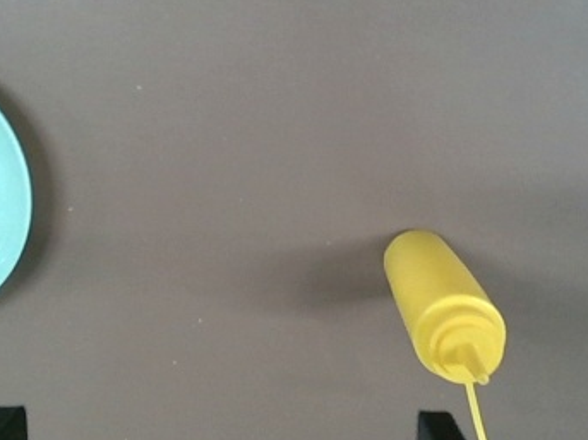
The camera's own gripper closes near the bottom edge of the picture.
Input: Left or right: which way must the jaws travel to line up with the yellow squeeze bottle near (456, 327)?
Output: right
Input: How far ahead of your fingertips is the yellow squeeze bottle near (456, 327), counting only the way the gripper faces (inches)?
Output: 6.5
